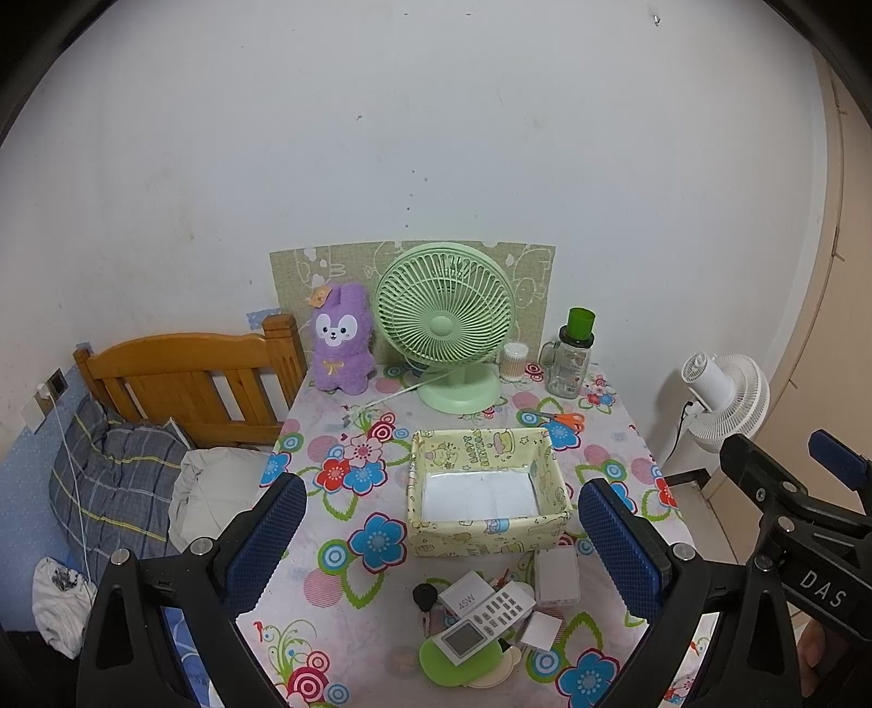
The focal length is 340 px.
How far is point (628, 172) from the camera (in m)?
0.518
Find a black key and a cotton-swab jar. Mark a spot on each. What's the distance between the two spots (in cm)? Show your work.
Black key: pixel (424, 597), depth ~ 36.1 cm
Cotton-swab jar: pixel (514, 361), depth ~ 69.9 cm
Gap in the image plane ~ 36.2 cm
Depth gap = 69.9 - 36.1 = 33.8 cm
Distance = sqrt(gap in the image plane**2 + depth gap**2) = sqrt(36.2**2 + 33.8**2) = 49.5 cm
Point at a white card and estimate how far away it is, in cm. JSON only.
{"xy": [543, 630], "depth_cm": 30.1}
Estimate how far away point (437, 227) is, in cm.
60.3
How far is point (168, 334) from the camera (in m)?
0.673
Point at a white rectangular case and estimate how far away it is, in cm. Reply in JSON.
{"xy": [556, 578], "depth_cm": 35.3}
